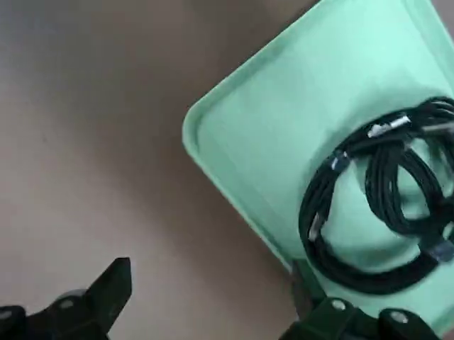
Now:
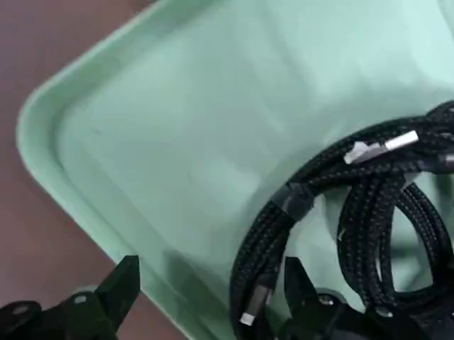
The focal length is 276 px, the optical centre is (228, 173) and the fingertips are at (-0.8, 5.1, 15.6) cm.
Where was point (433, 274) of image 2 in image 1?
[429, 209]
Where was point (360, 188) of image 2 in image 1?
[378, 152]
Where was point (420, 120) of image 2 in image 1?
[411, 111]
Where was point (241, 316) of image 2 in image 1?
[308, 235]
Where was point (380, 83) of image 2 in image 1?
[386, 87]
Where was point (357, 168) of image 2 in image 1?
[375, 139]
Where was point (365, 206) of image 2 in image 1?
[382, 163]
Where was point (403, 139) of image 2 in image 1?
[401, 122]
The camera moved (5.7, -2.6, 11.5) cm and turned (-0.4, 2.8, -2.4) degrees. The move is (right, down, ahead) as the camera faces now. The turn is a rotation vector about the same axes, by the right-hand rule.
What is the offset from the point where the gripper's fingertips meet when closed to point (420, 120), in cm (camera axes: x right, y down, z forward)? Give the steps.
Same point in image 1: (411, 111)
Lens distortion: small
With the camera's turn undone = (411, 111) rotated by (0.4, -2.8, 2.4) degrees = (395, 118)
Disparity in x = 395 − 420 = -25 px
Pixels from centre = 395 − 228 = 167 px
Depth = (focal length × move right − pixels from centre × move ahead) ÷ disparity = (276 × 5.7 − 167 × 11.5) ÷ (-25) = (1573.2 − 1920.5) ÷ (-25) = -347.3 ÷ (-25) = 13.9 cm
Right of the camera ≈ 9.8 cm
Down from the camera ≈ -2.7 cm
Offset = (right, down, depth) − fingertips = (9.8, -2.7, 13.9) − (-0.8, 5.1, 15.6) = (10.6, -7.8, -1.7) cm
Between the fingers? no
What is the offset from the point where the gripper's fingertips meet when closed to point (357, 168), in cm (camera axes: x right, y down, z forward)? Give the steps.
Same point in image 1: (375, 139)
Lens distortion: small, but the point shifts too little to triangulate reliably
Estimated depth ≈ 14.8 cm
Right of the camera = (x − centre x) × depth ÷ focal length = (357 − 228) × 14.8 ÷ 276 = 6.9 cm
Down from the camera = (y − centre y) × depth ÷ focal length = (168 − 173) × 14.8 ÷ 276 = -0.3 cm
Offset = (right, down, depth) − fingertips = (6.9, -0.3, 14.8) − (-0.8, 5.1, 15.6) = (7.7, -5.4, -0.8) cm
Between the fingers? no
